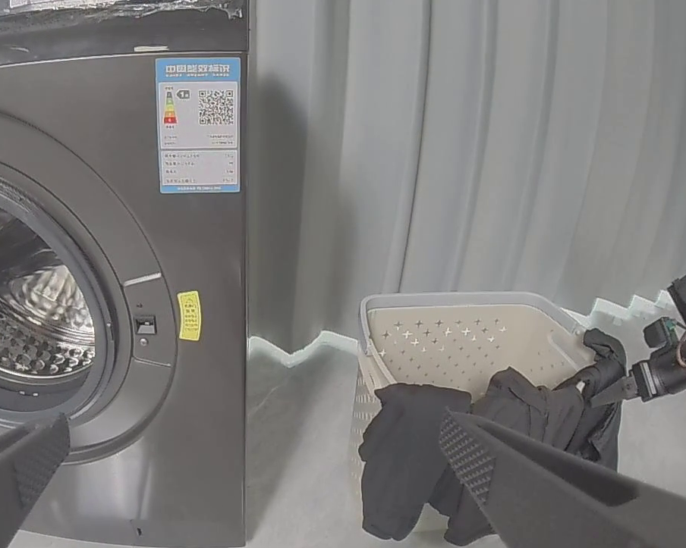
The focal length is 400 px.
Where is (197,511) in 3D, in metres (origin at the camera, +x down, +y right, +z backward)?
(0.350, -0.191, -0.504)

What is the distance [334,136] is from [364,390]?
0.571m

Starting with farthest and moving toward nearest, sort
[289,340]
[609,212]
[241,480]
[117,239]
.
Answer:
[609,212] > [289,340] > [241,480] > [117,239]

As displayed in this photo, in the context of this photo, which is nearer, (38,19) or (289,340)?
(38,19)

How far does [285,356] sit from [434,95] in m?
0.787

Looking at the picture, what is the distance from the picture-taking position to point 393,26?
0.791 metres

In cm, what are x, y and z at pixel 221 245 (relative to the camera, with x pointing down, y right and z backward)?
(-2.4, -10.6, -33.5)

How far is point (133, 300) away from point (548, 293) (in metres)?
1.241

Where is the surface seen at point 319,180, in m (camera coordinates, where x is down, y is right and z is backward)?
(-0.215, -0.051, -0.890)

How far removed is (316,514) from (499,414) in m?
0.390

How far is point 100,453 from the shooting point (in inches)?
16.43

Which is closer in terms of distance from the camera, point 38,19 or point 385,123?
point 38,19

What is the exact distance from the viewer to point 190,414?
414mm

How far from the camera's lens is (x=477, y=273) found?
1.170 metres

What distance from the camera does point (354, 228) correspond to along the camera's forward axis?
3.345 ft

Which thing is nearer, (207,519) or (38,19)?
(38,19)

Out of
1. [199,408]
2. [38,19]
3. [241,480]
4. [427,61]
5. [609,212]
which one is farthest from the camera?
[609,212]

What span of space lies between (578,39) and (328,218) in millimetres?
869

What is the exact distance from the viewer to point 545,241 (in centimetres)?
118.8

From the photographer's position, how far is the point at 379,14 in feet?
2.588

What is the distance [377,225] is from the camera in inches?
39.24

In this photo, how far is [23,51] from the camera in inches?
8.34

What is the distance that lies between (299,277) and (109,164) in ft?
2.275
